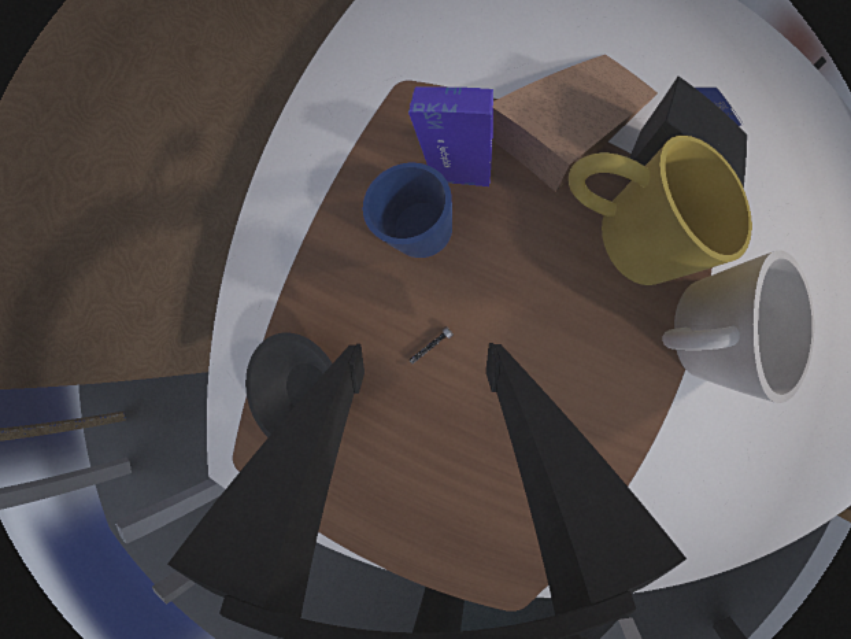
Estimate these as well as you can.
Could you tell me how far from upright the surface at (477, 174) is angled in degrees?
0°
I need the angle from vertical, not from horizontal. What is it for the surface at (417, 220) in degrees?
90°
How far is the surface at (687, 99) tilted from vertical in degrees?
90°
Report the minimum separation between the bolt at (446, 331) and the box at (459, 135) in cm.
9.6 cm
